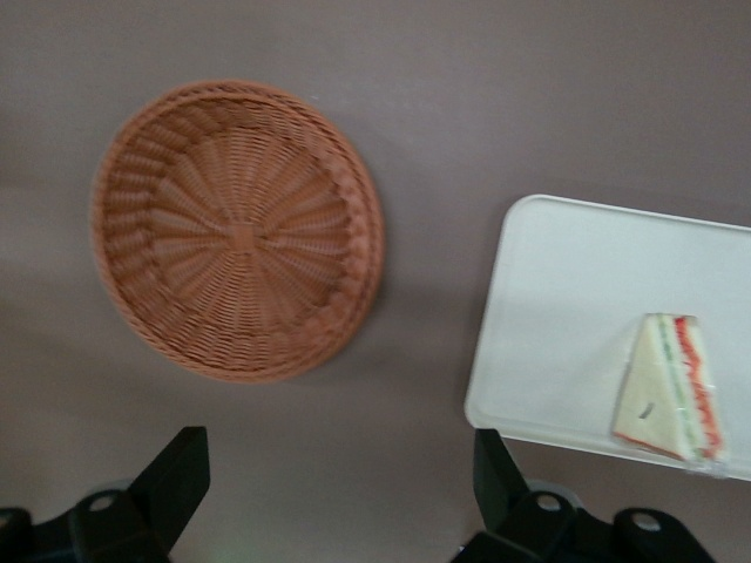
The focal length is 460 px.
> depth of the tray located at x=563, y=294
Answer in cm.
Estimated at 47.7cm.
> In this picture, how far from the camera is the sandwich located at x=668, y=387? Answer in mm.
I'd estimate 451mm.
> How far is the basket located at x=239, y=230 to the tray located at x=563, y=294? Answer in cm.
Around 34.7cm, point to point.
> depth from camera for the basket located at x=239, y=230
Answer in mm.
Looks like 479mm.
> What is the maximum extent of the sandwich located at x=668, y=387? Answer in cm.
It's about 13.8cm long.
